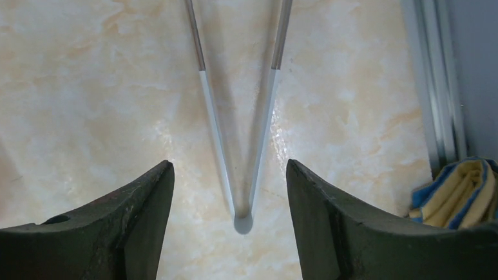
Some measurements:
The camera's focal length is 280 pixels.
the cloth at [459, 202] lateral side relative to the gripper ... right
measured depth of the cloth ... 254 millimetres
